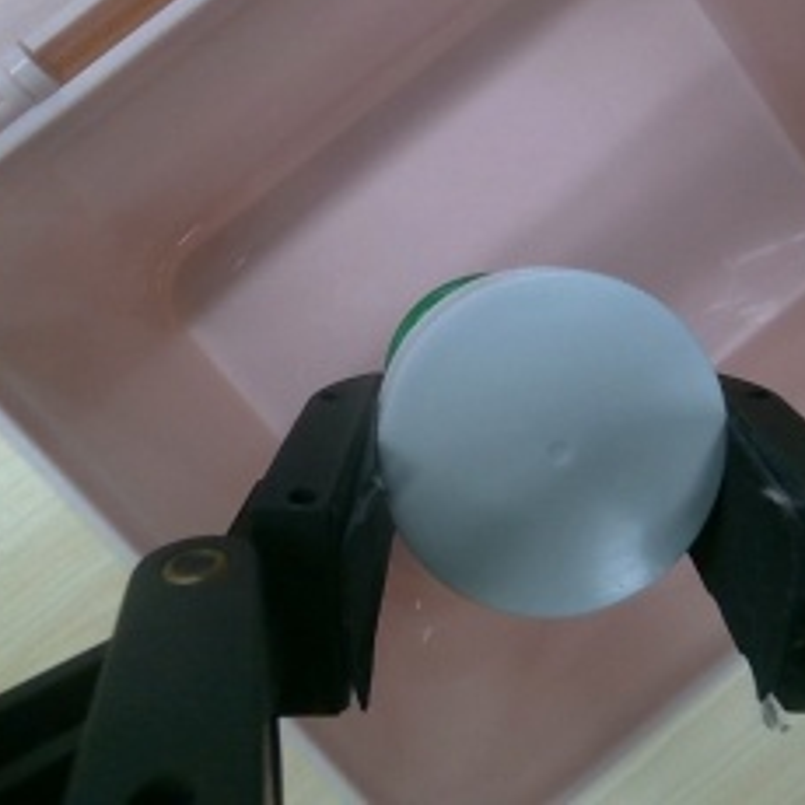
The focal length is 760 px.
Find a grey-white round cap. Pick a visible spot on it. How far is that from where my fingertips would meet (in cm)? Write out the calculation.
Where the fingertips would meet: at (530, 435), depth ≈ 11.4 cm
Grey-white round cap: at (547, 442), depth ≈ 8.4 cm
Forward = object depth − fingertip depth = 8.4 − 11.4 = -3.0 cm
Right of the fingertips ≈ -0.1 cm
Down from the fingertips ≈ -0.1 cm
Straight-line distance = √(forward² + right² + down²) = √((-3.0)² + (-0.1)² + (-0.1)²) = 3.0 cm
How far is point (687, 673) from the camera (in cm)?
15.5
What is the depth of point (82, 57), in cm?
13.2
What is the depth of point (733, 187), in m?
0.269
